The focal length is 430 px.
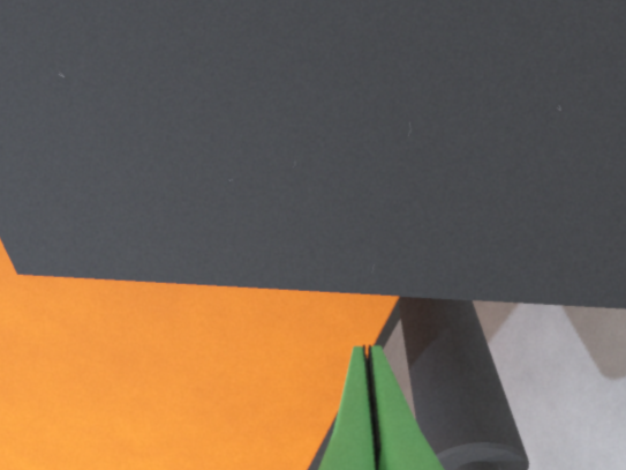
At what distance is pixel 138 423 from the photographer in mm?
383

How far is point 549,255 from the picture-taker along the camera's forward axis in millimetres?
251

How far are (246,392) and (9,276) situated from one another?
0.185 metres

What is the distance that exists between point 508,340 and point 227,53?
66.3 cm

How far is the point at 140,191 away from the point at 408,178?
14.7 centimetres

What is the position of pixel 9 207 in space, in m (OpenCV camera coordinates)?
(-0.172, -0.016, 0.251)

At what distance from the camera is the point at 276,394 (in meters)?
0.349

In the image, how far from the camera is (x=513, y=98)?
0.198 meters

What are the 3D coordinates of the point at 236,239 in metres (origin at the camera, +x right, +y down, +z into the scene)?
(-0.045, 0.003, 0.256)

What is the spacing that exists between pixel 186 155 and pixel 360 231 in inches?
4.08

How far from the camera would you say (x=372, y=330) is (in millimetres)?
300

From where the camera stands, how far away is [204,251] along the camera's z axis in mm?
262

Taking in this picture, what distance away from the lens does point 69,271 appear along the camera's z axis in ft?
0.911

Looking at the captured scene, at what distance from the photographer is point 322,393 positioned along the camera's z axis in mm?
345

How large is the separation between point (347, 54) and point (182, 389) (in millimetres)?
287

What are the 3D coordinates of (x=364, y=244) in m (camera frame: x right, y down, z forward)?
(0.031, 0.006, 0.253)

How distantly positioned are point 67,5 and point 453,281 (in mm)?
245

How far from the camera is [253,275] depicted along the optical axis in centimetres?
27.2
